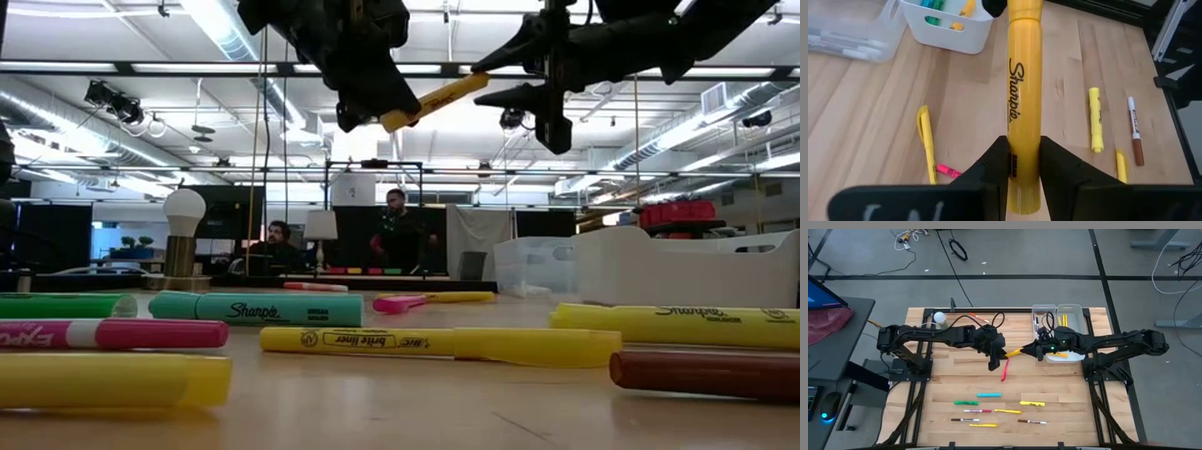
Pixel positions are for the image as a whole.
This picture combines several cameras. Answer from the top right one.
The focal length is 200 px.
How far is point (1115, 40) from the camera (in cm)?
46.9
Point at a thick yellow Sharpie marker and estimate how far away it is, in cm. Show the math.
Position in the image: (1025, 80)
Edge pixels: (1007, 107), (1040, 107)
Size in pixels = 1040 - 1007 = 33 px
Actual size ≈ 1.6 cm
Depth = focal length · actual size / size in pixels = 200 · 1.6 / 33 = 9.7 cm
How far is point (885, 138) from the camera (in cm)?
26.2
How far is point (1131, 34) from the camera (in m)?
0.50
